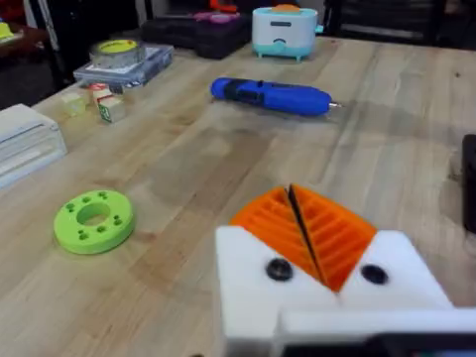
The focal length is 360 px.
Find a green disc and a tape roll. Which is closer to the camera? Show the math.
Green disc: at (95, 217), depth ≈ 42.4 cm
Tape roll: at (115, 54), depth ≈ 70.0 cm
Depths: 42.4 < 70.0
Closer: green disc
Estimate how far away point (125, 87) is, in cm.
66.4
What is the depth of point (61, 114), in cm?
64.7
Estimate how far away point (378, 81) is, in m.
0.672
